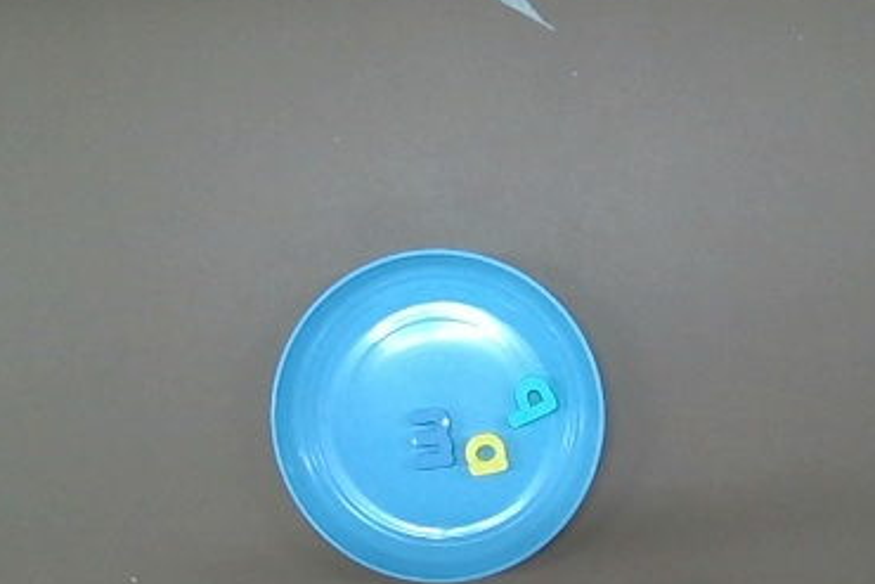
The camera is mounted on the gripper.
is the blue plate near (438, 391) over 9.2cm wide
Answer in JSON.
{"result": true}
